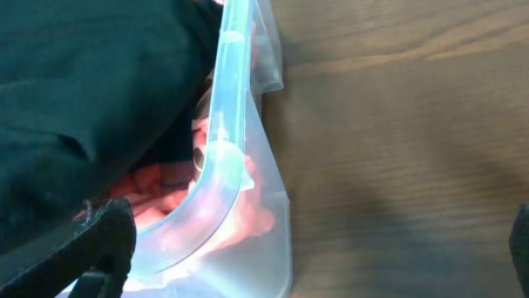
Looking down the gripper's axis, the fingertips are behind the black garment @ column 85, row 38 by ten centimetres.
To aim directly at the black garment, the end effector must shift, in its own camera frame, up.
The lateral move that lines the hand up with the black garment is eleven centimetres to the left.
